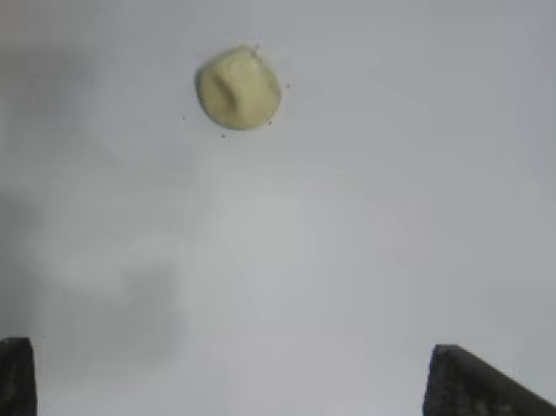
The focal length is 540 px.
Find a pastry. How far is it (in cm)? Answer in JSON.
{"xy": [238, 89], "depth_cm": 38.2}
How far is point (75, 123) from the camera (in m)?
0.40
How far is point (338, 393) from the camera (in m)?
0.35
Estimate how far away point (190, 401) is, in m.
0.35
